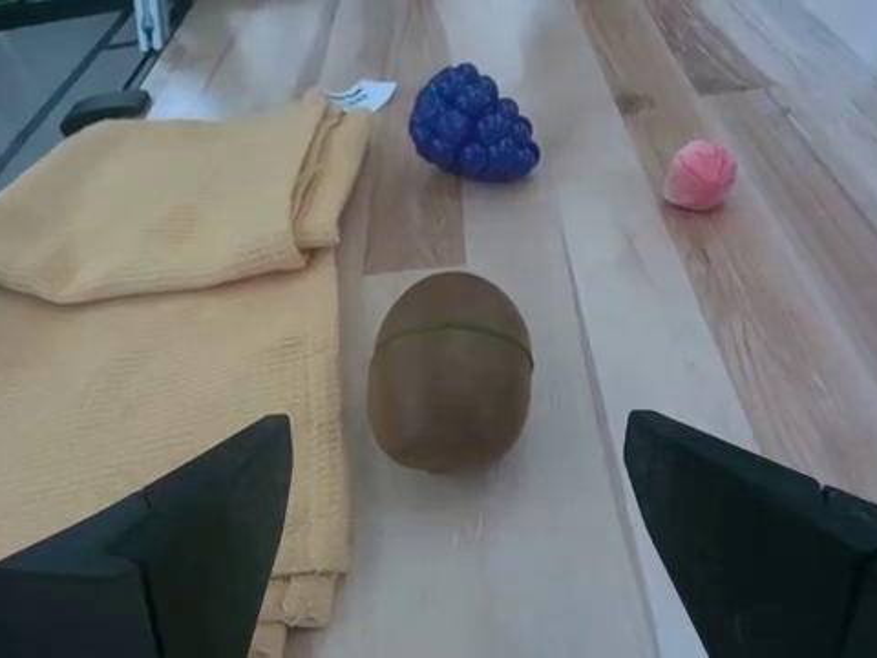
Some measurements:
Question: In this image, is the kiwi narrower than 20 millimeters? Answer yes or no.
Answer: No.

Question: What is the depth value of the kiwi? No need to be exact.
Answer: 170 millimeters.

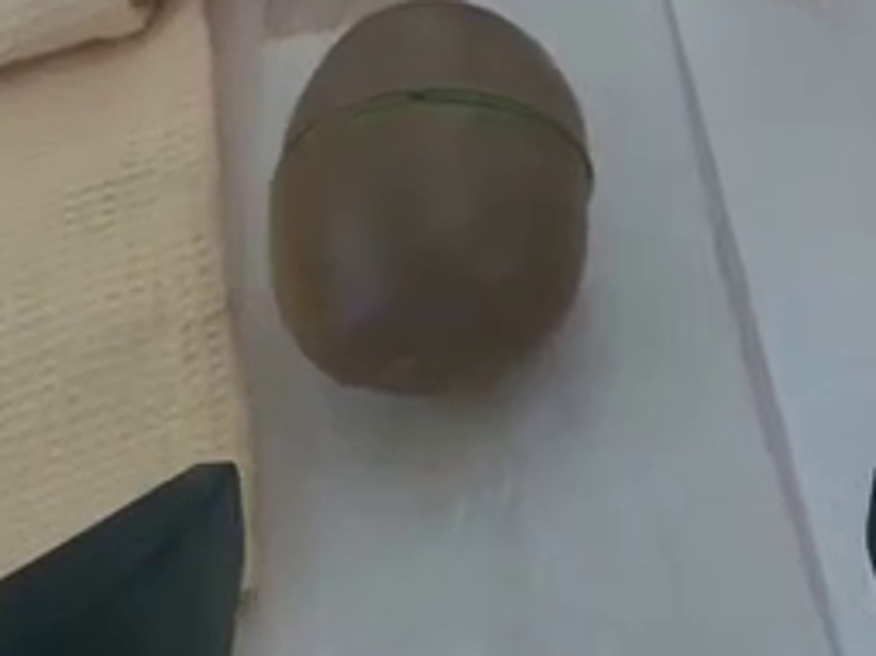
Question: What is the depth value of the kiwi? No need to be exact.
Answer: 160 millimeters.

